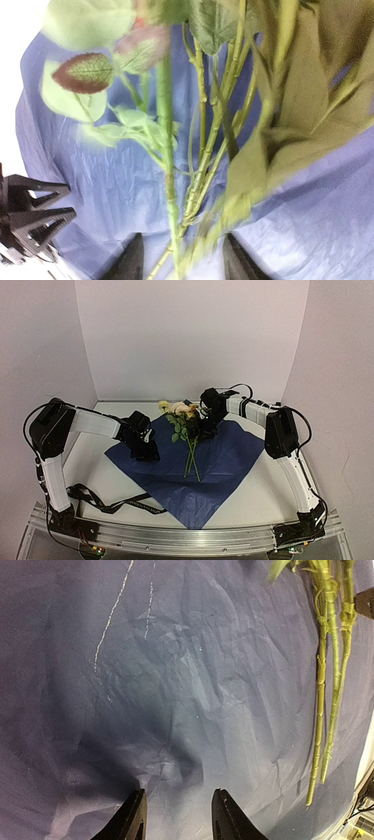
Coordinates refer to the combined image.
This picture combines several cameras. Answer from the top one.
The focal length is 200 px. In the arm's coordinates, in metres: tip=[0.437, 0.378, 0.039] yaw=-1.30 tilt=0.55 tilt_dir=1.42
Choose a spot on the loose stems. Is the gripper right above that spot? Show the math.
Loose stems: pixel (201, 169)
Spot straight below the gripper: (213, 207)
Offset right in the image ≈ -0.008 m
Offset up in the image ≈ 0.025 m
Image right, in the arm's axes = (cos(yaw), sin(yaw)) = (cos(-1.30), sin(-1.30)) = (0.267, -0.964)
Image up, in the arm's axes = (-sin(yaw), cos(yaw)) = (0.964, 0.267)
Move = offset right · image right + offset up · image up = -0.008 · (0.267, -0.964) + 0.025 · (0.964, 0.267) = (0.022, 0.014) m
New position = tip + move = (0.437, 0.378) + (0.022, 0.014) = (0.459, 0.392) m
Distance to move = √(0.022² + 0.014²) = 0.026 m
Lined up (within 0.02 m)? 0.026 ≥ 0.02, so no
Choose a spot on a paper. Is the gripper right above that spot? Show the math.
Paper: pixel (327, 221)
Spot straight below the gripper: (213, 207)
Offset right in the image ≈ 0.073 m
Offset up in the image ≈ 0.004 m
Image right, in the arm's axes = (cos(yaw), sin(yaw)) = (cos(-1.30), sin(-1.30)) = (0.267, -0.964)
Image up, in the arm's axes = (-sin(yaw), cos(yaw)) = (0.964, 0.267)
Move = offset right · image right + offset up · image up = 0.073 · (0.267, -0.964) + 0.004 · (0.964, 0.267) = (0.023, -0.069) m
New position = tip + move = (0.437, 0.378) + (0.023, -0.069) = (0.460, 0.309) m
Distance to move = √(0.023² + (-0.069)²) = 0.073 m
Lined up (within 0.02 m)? 0.073 ≥ 0.02, so no
